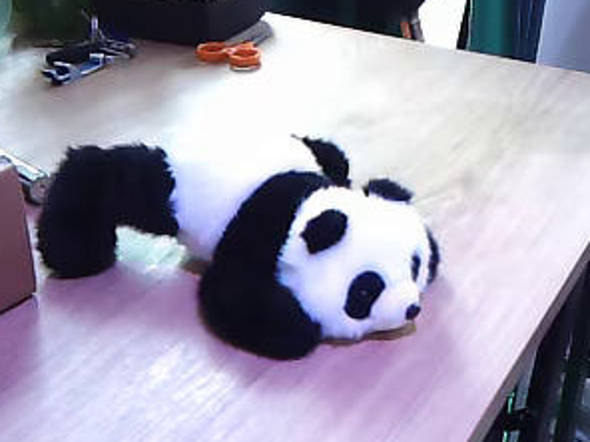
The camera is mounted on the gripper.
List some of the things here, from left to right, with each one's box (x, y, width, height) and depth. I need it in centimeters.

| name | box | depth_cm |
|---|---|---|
| panda plush toy | [36, 133, 405, 225] | 39.5 |
| orange scissors | [195, 42, 66, 28] | 73.3 |

